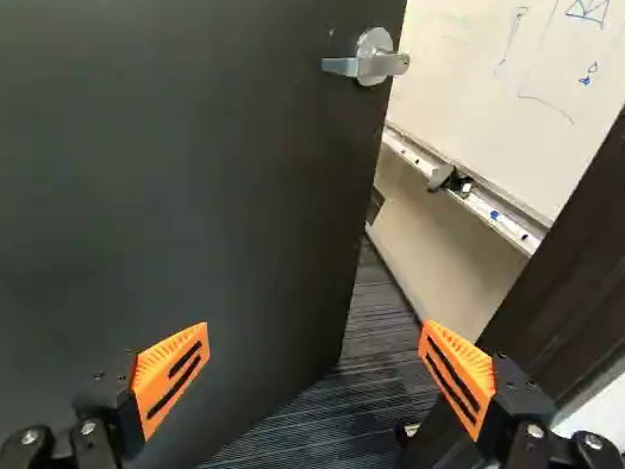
The depth of the spot at pixel <264, 305> is 641 millimeters.
Between the spot at pixel <404, 337> and the handle at <369, 58>, the nearer to the camera turns out to be the handle at <369, 58>.
The distance between the lens and the spot at pixel <148, 223> is 408 millimeters.
Along the camera's viewing axis, the spot at pixel <416, 308> is 1303 millimeters out.
The z-distance from the camera to the spot at pixel <236, 450> is 829 millimeters.
Between the spot at pixel <416, 308> and the handle at <369, 58>, the distance is 1127 millimeters.
distance from the spot at pixel <148, 223> to the spot at pixel <264, 305> is roughly 320 millimeters
